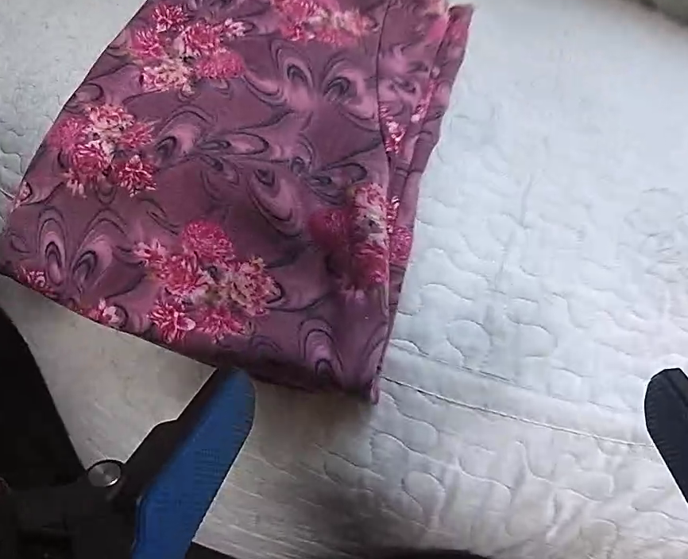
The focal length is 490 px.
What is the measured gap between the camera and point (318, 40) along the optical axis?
0.267m

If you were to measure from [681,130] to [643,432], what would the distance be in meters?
0.237

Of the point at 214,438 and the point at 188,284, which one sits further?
the point at 188,284

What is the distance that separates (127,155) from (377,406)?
0.170 m

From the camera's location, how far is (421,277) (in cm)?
25.5

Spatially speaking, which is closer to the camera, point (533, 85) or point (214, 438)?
point (214, 438)

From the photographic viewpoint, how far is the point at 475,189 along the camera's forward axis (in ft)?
0.904

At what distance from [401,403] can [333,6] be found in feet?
0.794

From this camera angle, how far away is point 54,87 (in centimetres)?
31.6

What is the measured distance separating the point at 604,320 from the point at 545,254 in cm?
5.1

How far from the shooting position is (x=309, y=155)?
23.9 cm

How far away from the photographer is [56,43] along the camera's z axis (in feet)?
1.115

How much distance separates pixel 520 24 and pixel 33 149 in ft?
1.289

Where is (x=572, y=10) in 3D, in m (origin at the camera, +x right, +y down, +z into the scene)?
(0.199, -0.243, 0.357)

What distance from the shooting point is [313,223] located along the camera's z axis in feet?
0.746

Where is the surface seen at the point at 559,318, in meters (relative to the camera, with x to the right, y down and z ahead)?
(0.114, 0.023, 0.243)

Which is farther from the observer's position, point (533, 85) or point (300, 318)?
point (533, 85)

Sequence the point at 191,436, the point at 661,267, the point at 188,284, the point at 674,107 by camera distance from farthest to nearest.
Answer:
the point at 674,107
the point at 661,267
the point at 188,284
the point at 191,436

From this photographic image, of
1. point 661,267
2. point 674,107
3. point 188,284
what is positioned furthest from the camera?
point 674,107

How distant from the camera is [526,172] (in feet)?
0.925

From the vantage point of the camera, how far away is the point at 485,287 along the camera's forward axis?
0.251m

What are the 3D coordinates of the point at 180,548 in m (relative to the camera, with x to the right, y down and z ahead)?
(-0.033, 0.050, 0.078)

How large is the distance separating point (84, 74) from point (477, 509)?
39.0cm
